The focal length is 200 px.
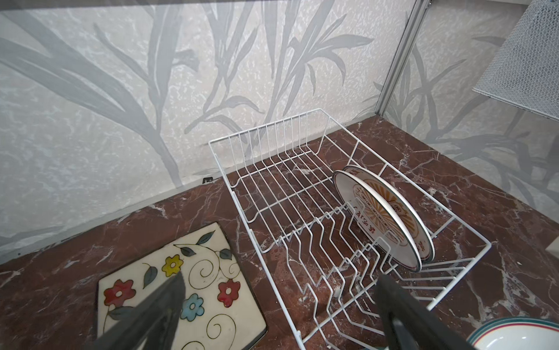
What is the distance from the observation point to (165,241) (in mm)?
416

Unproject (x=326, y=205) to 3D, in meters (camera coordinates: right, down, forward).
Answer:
(0.118, 0.073, 0.486)

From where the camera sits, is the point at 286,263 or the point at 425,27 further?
the point at 425,27

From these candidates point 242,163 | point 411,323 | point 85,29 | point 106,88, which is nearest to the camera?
point 411,323

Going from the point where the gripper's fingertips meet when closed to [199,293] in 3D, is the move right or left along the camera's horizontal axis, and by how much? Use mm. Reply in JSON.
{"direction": "left", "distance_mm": 131}

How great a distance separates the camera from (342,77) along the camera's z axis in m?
0.639

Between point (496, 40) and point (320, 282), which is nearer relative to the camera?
point (320, 282)

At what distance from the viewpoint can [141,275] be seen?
33.6cm

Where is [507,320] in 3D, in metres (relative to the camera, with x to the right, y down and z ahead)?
(0.376, 0.225, 0.322)

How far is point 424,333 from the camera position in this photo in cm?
6.2

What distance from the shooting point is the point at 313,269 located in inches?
15.20

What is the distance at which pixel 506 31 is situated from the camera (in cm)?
49.7

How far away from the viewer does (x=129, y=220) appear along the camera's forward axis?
0.448 m

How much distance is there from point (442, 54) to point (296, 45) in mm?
489

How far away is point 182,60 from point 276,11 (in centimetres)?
22.2

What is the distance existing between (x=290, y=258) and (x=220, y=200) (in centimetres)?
21.6

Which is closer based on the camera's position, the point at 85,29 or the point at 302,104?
the point at 85,29

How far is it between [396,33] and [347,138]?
0.359m

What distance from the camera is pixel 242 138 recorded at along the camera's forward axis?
1.846 feet

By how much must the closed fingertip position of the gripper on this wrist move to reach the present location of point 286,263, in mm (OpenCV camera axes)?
(16, 115, 299)

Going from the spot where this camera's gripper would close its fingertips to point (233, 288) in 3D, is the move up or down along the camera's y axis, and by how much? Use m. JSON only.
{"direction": "down", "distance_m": 0.126}

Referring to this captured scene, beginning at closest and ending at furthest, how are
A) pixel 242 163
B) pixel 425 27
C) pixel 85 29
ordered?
pixel 85 29, pixel 242 163, pixel 425 27

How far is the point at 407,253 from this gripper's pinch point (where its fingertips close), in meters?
0.281

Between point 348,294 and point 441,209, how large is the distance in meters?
0.336

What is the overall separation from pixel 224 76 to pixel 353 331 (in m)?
0.524

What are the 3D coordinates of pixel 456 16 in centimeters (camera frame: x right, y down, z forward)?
(51.1, -42.2, 56.3)

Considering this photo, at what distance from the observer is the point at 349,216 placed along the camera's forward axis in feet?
1.534
